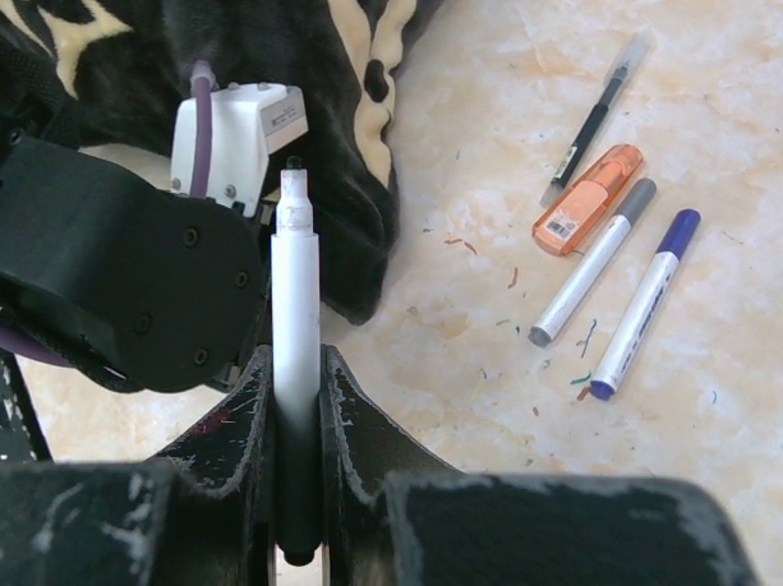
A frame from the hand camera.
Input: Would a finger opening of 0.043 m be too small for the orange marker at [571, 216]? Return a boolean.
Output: False
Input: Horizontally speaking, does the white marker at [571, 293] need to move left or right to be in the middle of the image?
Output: Left.
